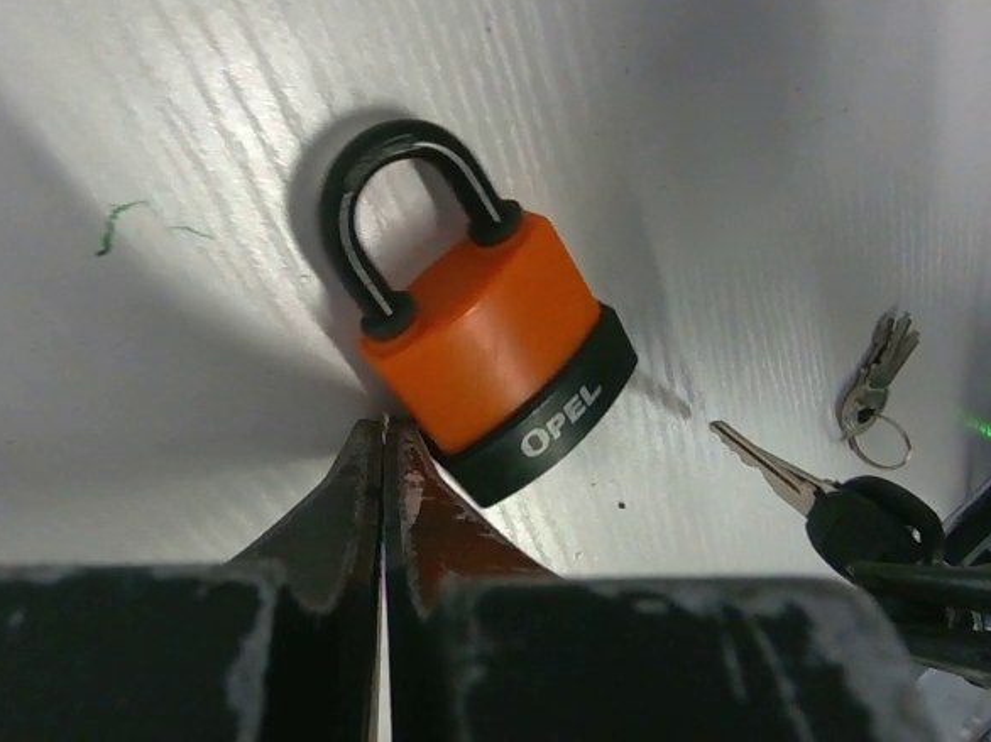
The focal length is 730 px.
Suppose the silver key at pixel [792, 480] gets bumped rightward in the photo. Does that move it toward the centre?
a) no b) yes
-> a)
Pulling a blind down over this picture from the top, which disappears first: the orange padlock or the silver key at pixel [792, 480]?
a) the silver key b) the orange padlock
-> b)
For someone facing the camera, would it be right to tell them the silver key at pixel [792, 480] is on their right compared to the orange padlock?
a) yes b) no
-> b)
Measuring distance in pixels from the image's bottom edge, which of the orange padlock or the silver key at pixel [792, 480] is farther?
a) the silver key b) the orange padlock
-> b)
